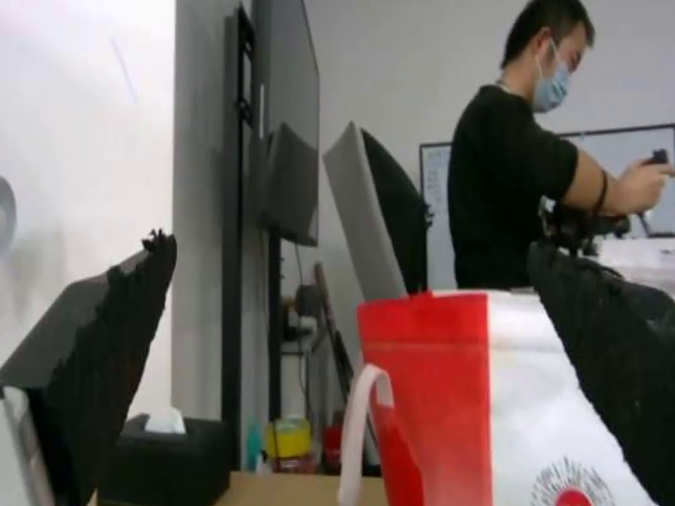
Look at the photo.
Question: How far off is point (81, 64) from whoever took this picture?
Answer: approximately 93.2 centimeters

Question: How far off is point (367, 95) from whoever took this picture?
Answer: approximately 350.9 centimeters

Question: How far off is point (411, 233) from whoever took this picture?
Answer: approximately 205.0 centimeters

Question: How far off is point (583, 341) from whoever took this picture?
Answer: approximately 10.3 centimeters

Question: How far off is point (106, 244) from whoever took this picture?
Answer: approximately 91.7 centimeters

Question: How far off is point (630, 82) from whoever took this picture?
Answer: approximately 317.7 centimeters

